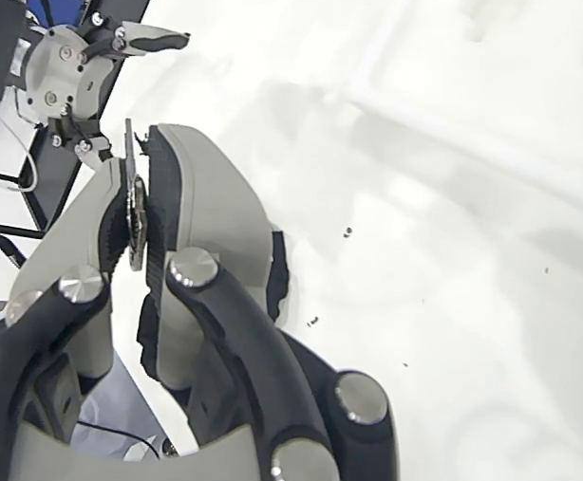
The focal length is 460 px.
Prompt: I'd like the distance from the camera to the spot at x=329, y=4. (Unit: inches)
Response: 18 in

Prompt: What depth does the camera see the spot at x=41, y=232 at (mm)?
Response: 1119 mm

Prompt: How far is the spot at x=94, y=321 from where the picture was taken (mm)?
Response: 78 mm

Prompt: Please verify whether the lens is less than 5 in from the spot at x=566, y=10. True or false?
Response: false

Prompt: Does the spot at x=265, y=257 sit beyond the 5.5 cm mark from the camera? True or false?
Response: true

